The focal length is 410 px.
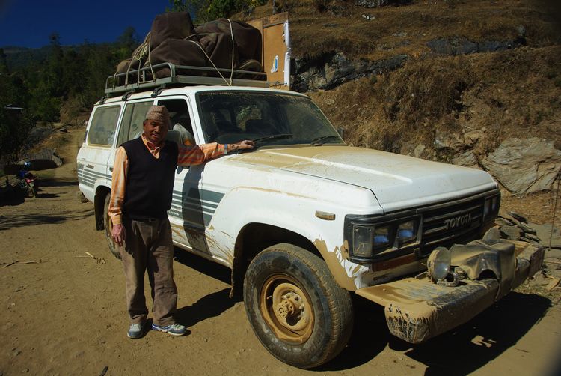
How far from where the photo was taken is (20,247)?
19.1 ft

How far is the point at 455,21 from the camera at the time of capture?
1814 centimetres

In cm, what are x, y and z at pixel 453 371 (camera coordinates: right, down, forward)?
(124, 131, 296)

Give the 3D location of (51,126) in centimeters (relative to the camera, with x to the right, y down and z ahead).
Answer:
(-1809, -487, 3253)

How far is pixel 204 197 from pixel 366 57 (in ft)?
46.5

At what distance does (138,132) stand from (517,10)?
67.2 feet

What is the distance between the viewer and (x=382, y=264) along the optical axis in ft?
8.51

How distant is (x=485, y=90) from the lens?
1048 cm

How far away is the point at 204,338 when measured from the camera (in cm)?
347

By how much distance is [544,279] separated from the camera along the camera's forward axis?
4.41m

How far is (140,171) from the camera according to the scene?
10.8ft

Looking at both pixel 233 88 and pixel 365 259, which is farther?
pixel 233 88

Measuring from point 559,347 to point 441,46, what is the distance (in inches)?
591

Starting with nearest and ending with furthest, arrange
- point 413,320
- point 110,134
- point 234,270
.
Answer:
point 413,320 < point 234,270 < point 110,134

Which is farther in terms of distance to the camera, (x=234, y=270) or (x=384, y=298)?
(x=234, y=270)

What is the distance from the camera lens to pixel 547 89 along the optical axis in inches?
378

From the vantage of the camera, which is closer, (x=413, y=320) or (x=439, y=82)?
(x=413, y=320)

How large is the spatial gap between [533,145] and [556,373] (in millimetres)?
6752

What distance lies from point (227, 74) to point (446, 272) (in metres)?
3.65

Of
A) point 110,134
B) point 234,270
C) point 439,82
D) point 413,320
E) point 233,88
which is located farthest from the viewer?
point 439,82

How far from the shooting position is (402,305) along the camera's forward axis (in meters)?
2.36

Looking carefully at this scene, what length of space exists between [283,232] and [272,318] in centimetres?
68

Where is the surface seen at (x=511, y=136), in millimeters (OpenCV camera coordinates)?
(4915, -1091, 8781)
